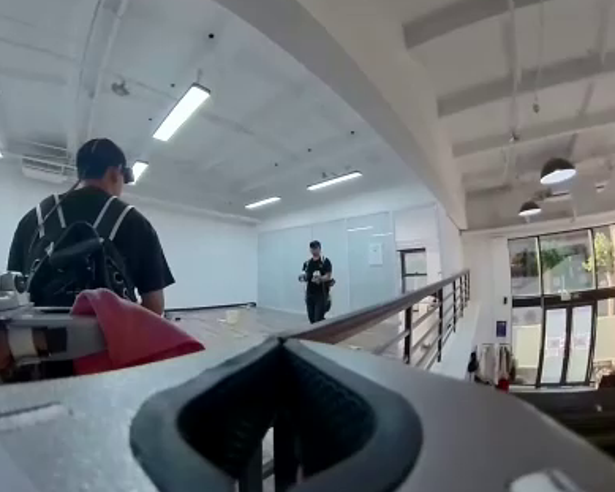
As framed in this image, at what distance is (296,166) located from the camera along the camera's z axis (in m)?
5.44

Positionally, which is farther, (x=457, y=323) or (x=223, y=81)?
(x=457, y=323)

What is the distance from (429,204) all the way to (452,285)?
190.0 centimetres

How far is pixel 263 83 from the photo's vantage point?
9.269 ft

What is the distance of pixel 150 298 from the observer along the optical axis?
0.69 metres

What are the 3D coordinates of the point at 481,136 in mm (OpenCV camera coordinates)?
(3491, -2066, 3940)

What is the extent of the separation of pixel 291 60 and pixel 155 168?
14.084 ft

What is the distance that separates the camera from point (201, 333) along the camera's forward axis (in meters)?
4.07

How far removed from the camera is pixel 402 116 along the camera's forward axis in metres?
1.44

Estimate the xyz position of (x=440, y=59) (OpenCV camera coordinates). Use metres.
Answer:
(1.820, -2.398, 2.431)

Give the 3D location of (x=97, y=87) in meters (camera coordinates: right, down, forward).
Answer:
(-2.646, -1.979, 1.975)

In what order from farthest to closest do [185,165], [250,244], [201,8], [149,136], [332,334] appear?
[250,244], [185,165], [149,136], [201,8], [332,334]

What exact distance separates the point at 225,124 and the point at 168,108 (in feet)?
3.32

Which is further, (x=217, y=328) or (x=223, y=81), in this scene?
(x=217, y=328)

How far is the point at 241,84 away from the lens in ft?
9.18

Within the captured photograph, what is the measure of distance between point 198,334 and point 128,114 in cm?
402.3

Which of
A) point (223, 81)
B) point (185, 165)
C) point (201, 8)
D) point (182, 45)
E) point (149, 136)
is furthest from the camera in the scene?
point (185, 165)

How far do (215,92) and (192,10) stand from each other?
4.393 feet

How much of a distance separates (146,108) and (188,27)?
1.75 meters

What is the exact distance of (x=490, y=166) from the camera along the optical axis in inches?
194.89

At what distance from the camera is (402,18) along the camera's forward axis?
1.90 m

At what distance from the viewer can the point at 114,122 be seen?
9.913 feet

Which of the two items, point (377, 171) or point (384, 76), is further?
point (377, 171)
